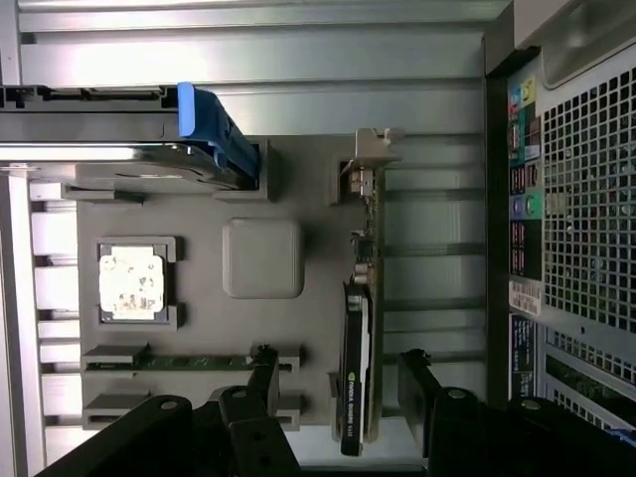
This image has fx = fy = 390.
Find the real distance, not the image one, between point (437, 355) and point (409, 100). 18.5 cm
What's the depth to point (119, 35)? 27.8 cm
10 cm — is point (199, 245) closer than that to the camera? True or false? false
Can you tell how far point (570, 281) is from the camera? 20.8 cm
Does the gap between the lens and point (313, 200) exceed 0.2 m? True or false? true
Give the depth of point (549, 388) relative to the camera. 25.9 cm
